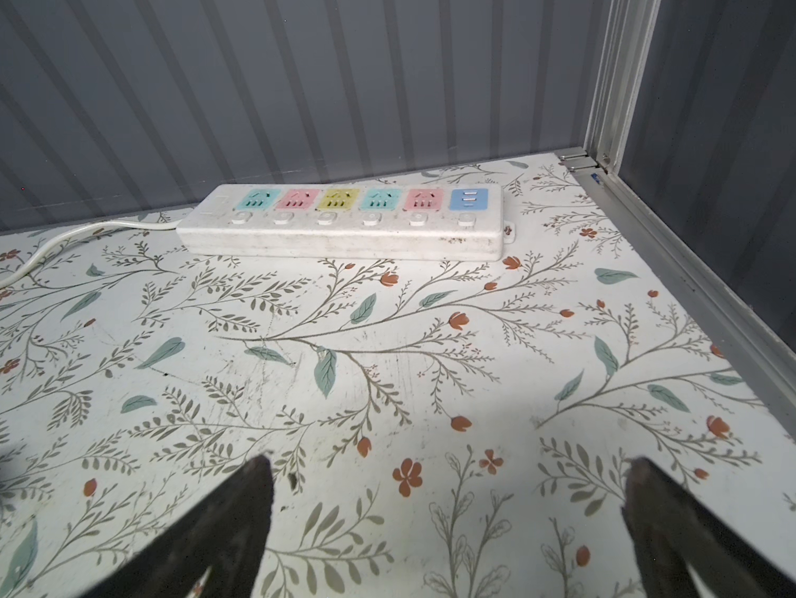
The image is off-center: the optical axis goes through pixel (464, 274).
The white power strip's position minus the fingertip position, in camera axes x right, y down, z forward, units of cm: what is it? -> (-15.9, -9.5, 22.9)
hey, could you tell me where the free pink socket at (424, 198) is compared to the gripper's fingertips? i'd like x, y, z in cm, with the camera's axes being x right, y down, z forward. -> (-2.3, -11.6, 24.0)
